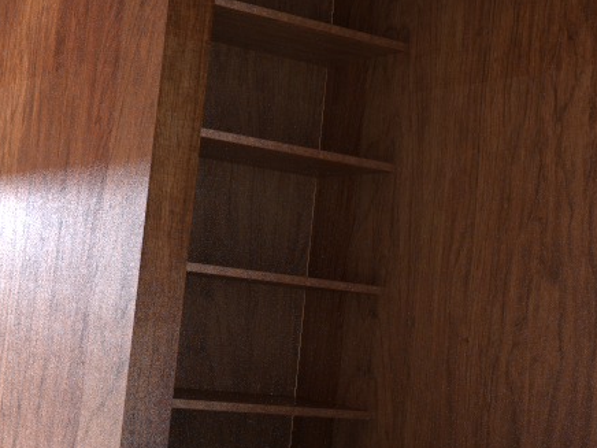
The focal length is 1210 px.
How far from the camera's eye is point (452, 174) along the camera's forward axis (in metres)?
3.56

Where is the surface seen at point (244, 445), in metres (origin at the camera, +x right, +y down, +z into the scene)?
(-0.18, 0.72, 3.95)

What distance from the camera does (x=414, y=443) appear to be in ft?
11.6

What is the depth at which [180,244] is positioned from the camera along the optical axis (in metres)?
3.34

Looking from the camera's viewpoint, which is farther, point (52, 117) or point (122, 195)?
point (52, 117)

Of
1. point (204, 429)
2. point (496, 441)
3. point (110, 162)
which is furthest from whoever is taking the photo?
point (204, 429)

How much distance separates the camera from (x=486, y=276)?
134 inches

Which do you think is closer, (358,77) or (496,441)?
(496,441)

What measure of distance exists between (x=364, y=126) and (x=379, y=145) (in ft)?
0.36

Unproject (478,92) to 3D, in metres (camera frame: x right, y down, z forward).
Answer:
(0.51, -0.37, 3.51)

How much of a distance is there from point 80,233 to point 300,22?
910 mm

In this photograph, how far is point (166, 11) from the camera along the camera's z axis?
10.9ft

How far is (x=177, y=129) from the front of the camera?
334cm

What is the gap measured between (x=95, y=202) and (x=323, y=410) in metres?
0.91

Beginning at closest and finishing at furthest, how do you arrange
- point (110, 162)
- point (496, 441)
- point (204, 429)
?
point (496, 441) → point (110, 162) → point (204, 429)

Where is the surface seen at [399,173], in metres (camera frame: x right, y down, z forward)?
(0.30, -0.16, 3.76)

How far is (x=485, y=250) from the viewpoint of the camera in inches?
134

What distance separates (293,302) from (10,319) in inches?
37.5

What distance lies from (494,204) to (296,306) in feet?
3.02

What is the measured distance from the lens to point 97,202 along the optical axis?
355 centimetres

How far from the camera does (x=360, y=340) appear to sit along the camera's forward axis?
381cm

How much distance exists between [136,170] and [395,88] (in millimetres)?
924
